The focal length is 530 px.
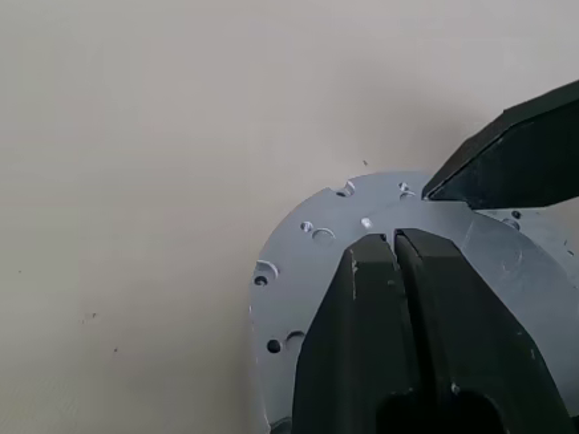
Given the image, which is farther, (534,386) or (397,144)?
(397,144)

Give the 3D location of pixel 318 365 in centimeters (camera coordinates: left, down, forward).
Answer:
(-0.4, 1.9, 6.8)

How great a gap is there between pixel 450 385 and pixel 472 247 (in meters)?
0.062

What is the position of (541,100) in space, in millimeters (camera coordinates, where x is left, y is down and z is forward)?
(-57, -26, 113)

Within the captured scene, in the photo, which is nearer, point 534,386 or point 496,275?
point 534,386

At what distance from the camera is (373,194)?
12.5 cm

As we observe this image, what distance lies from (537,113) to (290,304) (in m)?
0.067

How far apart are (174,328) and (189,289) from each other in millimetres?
11

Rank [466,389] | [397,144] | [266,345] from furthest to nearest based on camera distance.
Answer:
[397,144] > [266,345] > [466,389]

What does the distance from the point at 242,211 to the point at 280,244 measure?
40 millimetres

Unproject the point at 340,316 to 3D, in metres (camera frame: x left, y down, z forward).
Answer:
(-0.007, 0.013, 0.072)

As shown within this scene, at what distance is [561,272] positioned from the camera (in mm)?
115

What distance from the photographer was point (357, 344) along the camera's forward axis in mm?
66

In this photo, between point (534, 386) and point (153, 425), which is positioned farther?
point (153, 425)

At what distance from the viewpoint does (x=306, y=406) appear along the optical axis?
0.210 ft

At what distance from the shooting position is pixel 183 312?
0.431ft

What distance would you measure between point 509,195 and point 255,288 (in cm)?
6.6

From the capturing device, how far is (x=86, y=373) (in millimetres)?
118

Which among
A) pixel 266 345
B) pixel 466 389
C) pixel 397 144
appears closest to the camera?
pixel 466 389

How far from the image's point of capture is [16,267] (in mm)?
132

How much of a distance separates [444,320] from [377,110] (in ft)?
0.471

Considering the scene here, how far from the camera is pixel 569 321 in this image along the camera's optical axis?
108mm

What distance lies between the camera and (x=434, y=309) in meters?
0.069
